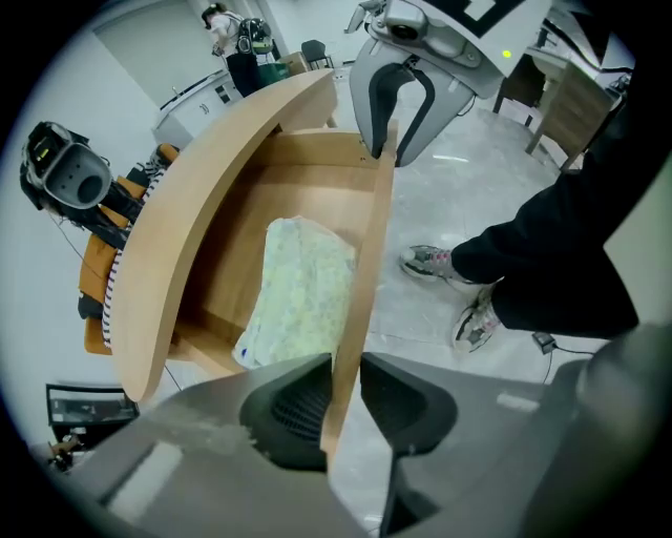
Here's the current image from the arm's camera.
- 3D distance between the surface at column 352, row 131 and the surface at column 391, row 238 (inches): 16
- lens-to-surface at column 390, row 282 distance (inches): 19
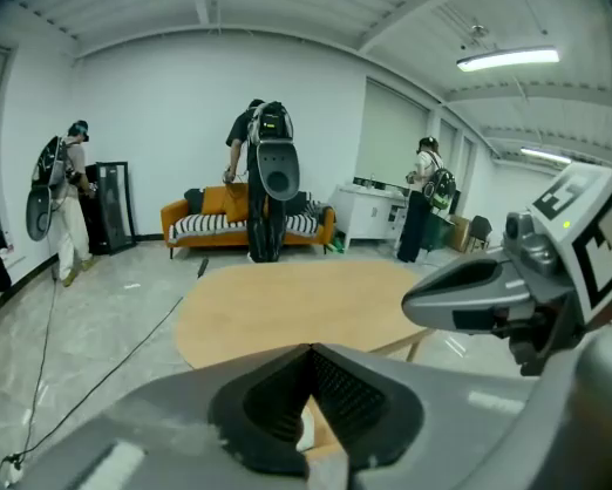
- 3D distance between the surface at column 225, row 135 and the surface at column 194, row 260 (inches): 55
- lens-to-surface at column 194, row 260 distance (inches): 61
